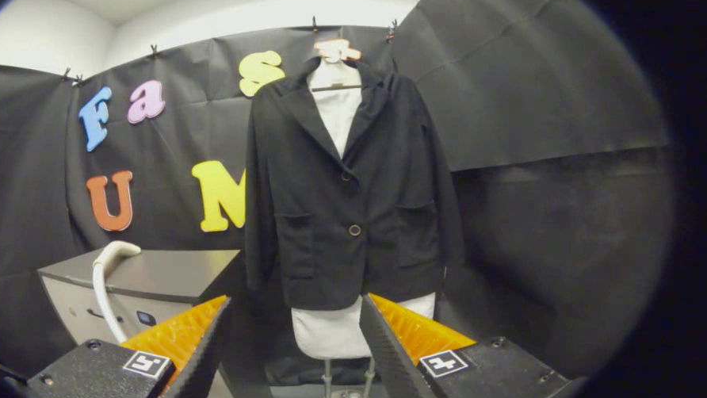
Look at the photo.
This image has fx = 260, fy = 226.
If I'm looking through this camera, how far away is the dark jacket seen at (x=350, y=189)? Use a full sentence. -> Relative to the camera, the dark jacket seen at (x=350, y=189) sits at a depth of 503 millimetres.
If I'm looking through this camera, how far away is the pale dress form seen at (x=333, y=331)? Use a full sentence. -> Relative to the camera, the pale dress form seen at (x=333, y=331) sits at a depth of 495 millimetres.
If I'm looking through this camera, how far away is the white hose seen at (x=99, y=285)? Use a full sentence. -> Relative to the camera, the white hose seen at (x=99, y=285) sits at a depth of 258 millimetres.
If I'm looking through this camera, how far away is the surface at (x=206, y=36)? Use a full sentence. -> Relative to the camera, the surface at (x=206, y=36) sits at a depth of 761 millimetres.
If I'm looking through this camera, how far away is the surface at (x=483, y=326)? Use a full sentence. -> Relative to the camera, the surface at (x=483, y=326) sits at a depth of 663 millimetres.
If I'm looking through this camera, how far away is the surface at (x=221, y=168)? Use a full sentence. -> Relative to the camera, the surface at (x=221, y=168) sits at a depth of 843 millimetres.
Camera-to-surface at (x=383, y=31) range? Use a full sentence. -> In camera coordinates, the surface at (x=383, y=31) has a depth of 921 millimetres.
